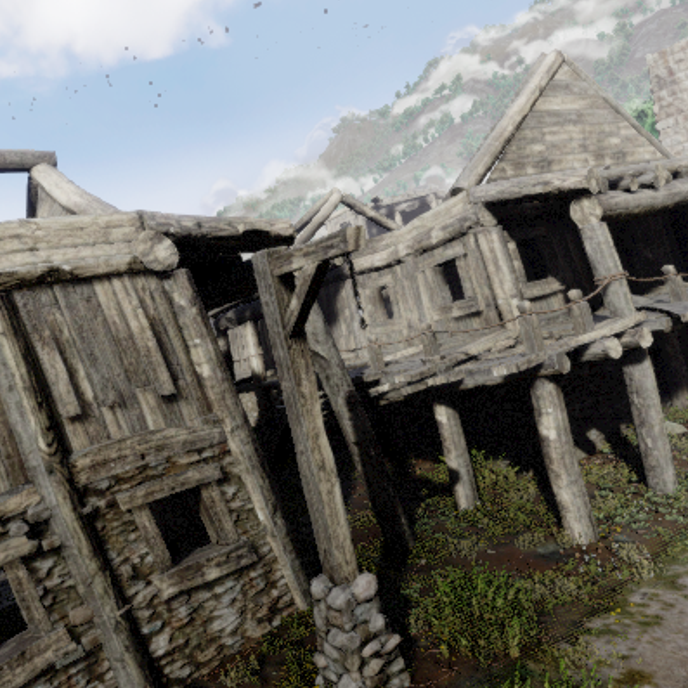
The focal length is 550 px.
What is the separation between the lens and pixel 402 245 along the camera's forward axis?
13665 mm

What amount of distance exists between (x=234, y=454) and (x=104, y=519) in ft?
6.20

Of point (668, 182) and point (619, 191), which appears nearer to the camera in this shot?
point (619, 191)

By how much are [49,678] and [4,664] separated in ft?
1.73

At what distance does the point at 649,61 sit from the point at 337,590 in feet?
96.9

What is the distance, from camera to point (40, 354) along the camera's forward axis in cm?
609

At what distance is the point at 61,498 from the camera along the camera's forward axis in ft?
19.3

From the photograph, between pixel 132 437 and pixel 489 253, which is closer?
pixel 132 437

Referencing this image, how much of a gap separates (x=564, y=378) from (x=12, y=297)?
10.6 meters

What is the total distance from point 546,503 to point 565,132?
9.03m

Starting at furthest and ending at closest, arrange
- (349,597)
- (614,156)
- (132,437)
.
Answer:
(614,156) > (132,437) > (349,597)

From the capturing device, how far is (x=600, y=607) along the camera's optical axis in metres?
6.88

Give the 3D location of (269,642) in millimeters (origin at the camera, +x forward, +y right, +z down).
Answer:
(6998, -998, 3894)

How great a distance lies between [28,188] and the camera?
35.3 ft

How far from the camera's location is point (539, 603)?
7.14 m

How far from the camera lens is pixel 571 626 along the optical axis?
6613mm

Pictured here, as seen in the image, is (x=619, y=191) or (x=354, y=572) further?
(x=619, y=191)

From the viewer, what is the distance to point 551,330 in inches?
436

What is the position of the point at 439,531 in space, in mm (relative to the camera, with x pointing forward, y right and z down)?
(9695, 1556, 3227)

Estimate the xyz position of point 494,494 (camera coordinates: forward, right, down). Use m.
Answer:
(11.20, 2.83, 2.96)

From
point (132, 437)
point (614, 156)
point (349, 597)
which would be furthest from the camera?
point (614, 156)

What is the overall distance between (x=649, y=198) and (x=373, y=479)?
7253 mm

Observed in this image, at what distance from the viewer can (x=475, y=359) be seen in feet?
35.0
